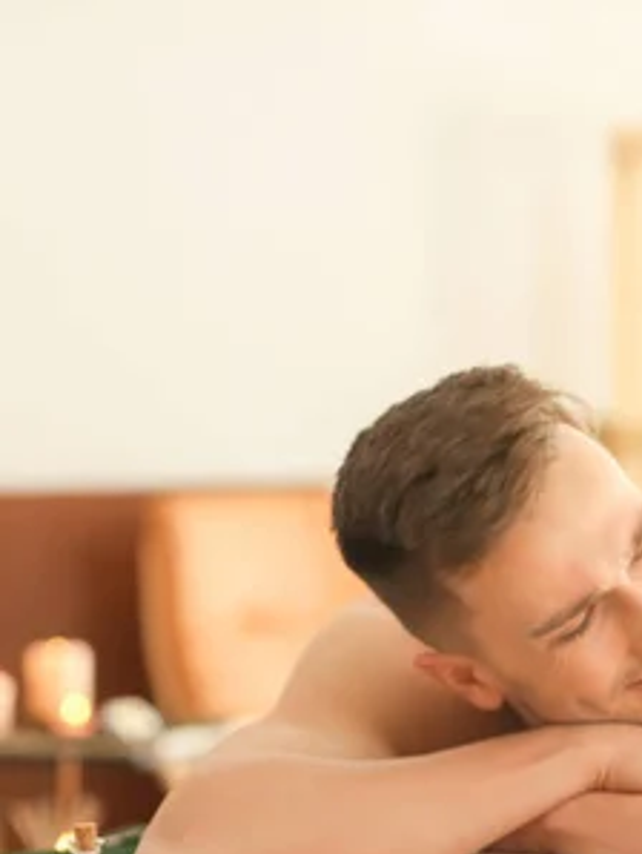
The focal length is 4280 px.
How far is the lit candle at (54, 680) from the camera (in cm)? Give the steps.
Edges: (57, 636), (57, 734)
True size ≈ 11.0 cm
Size in pixels = 734 - 636 = 98 px
Distance from the camera = focal length · true size / size in pixels = 4280 · 11.0 / 98 = 480.4 cm
